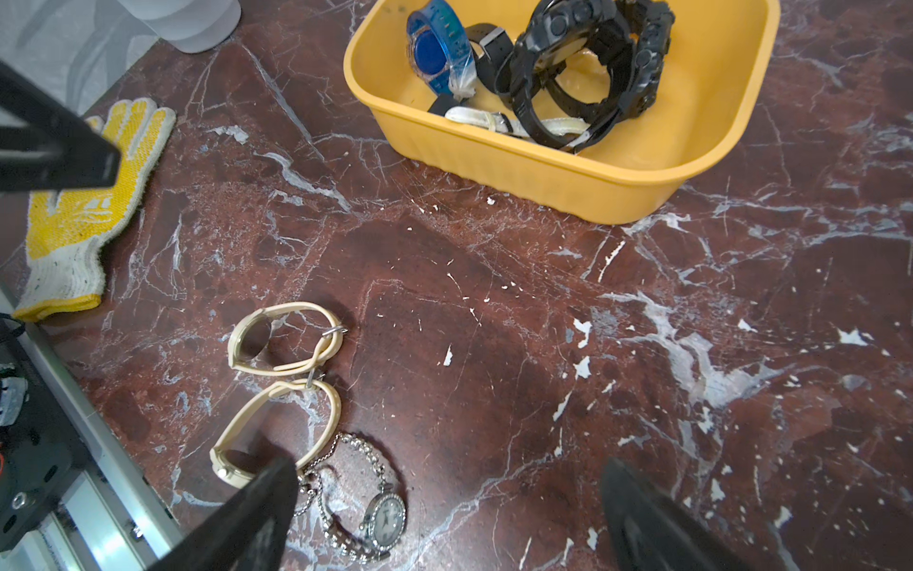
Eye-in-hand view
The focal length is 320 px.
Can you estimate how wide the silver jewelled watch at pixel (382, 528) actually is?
Edge to edge, the silver jewelled watch at pixel (382, 528) spans 7.0 cm.
